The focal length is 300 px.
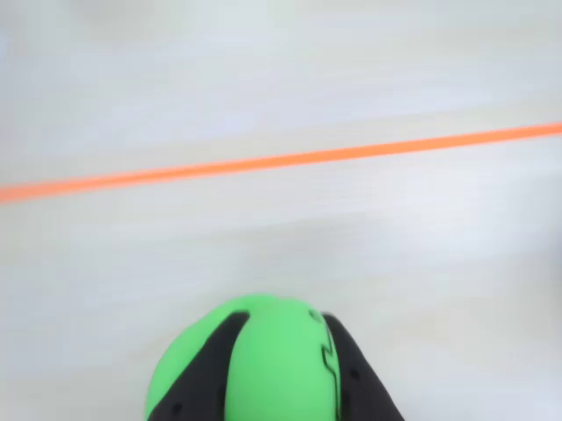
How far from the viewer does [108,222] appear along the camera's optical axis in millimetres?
195

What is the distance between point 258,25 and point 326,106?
93 millimetres

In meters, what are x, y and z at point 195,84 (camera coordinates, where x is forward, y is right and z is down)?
(0.223, -0.045, -0.107)

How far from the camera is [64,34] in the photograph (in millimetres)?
242

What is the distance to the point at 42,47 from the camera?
0.239 meters

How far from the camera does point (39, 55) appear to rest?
23.7 cm

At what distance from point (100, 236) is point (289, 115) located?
0.148m

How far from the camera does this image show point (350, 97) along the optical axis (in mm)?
214

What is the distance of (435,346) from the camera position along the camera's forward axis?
13.4 centimetres

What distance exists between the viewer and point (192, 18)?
0.246 m

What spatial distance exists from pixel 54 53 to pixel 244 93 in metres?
0.155

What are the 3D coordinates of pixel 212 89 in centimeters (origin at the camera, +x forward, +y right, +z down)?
(22.1, -3.2, -10.2)

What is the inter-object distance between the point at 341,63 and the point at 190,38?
118 millimetres

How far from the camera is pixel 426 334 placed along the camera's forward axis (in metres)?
0.136

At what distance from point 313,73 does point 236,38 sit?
6.8 centimetres

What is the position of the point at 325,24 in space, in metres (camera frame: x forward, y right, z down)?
(0.241, 0.054, -0.163)

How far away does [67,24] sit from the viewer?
0.803 feet

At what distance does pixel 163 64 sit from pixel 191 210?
122mm
